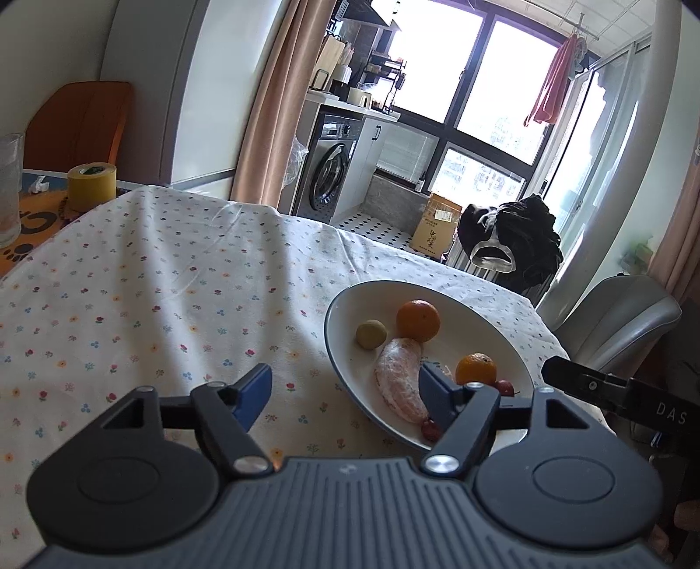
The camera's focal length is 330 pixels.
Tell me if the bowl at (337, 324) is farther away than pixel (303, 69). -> no
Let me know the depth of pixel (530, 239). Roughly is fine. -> approx. 41 inches
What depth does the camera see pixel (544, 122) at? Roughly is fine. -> approx. 63 inches
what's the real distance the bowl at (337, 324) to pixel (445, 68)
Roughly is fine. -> approx. 111 inches
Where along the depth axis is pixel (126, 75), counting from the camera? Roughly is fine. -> approx. 27 inches
